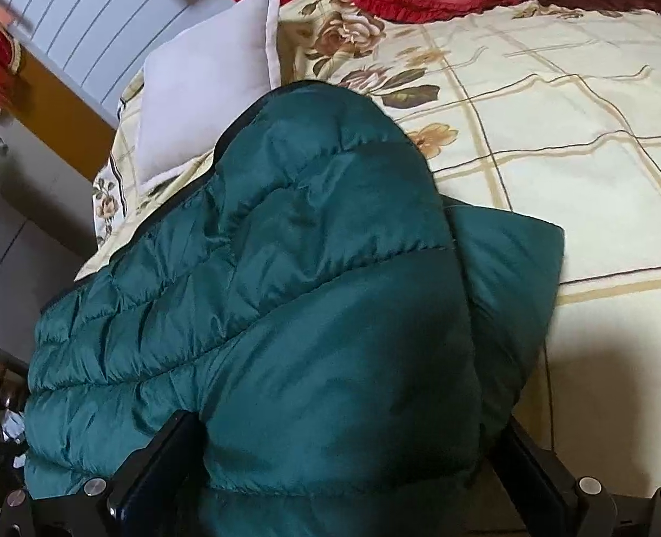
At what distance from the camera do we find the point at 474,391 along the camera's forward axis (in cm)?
7.2

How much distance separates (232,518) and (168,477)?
2.2 cm

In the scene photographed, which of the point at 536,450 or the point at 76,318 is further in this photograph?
the point at 76,318

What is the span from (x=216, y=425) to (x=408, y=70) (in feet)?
1.31

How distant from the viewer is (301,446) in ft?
0.22

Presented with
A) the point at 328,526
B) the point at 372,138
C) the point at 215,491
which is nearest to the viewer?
the point at 328,526

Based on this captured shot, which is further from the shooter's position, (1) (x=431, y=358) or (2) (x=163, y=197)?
(2) (x=163, y=197)

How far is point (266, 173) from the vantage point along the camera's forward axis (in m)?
0.12

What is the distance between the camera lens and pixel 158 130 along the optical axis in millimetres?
605

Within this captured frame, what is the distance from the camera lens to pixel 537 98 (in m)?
0.19

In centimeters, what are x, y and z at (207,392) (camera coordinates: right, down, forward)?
(-4.0, 3.9, 9.6)

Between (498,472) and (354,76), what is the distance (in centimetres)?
47.7

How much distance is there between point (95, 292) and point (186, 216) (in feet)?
0.29

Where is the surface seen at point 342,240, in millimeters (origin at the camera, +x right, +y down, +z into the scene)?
(3, -7, 89)

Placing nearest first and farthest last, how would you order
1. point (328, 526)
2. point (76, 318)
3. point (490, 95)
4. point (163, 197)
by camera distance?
point (328, 526) < point (76, 318) < point (490, 95) < point (163, 197)

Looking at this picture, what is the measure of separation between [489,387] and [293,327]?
5.9 centimetres

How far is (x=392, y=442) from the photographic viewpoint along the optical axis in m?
0.06

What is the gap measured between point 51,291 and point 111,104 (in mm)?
796

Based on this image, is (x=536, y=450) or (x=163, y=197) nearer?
(x=536, y=450)

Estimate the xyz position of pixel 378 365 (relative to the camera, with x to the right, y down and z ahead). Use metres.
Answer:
(0.011, 0.021, 0.070)

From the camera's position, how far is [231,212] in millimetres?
124

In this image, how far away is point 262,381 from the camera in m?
0.08

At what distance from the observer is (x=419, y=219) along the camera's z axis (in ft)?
0.29
